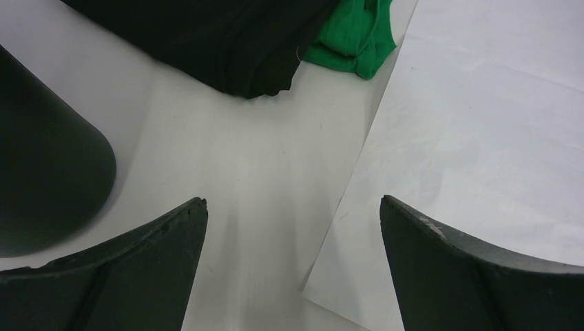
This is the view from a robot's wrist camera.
**How far must you still advance to be level with the creased white paper sheet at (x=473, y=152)?
a) 2.8in b) 5.6in**
a

**Determine whether the creased white paper sheet is positioned to the right of the gripper in the frame.
a) No b) Yes**
b

